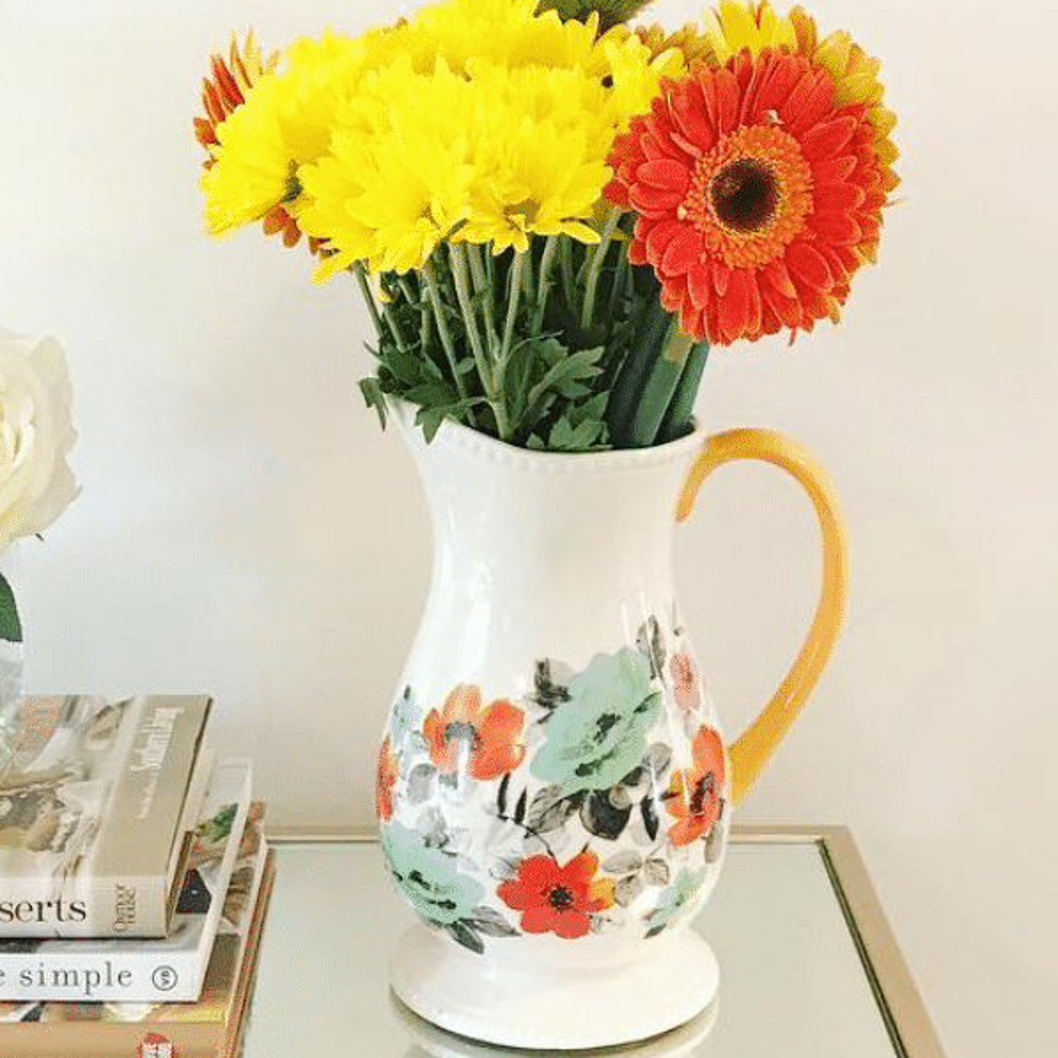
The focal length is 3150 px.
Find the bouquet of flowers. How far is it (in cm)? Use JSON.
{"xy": [559, 174], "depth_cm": 108.8}
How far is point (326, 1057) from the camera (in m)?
1.220
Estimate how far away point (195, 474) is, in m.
1.427
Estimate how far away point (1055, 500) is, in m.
1.427
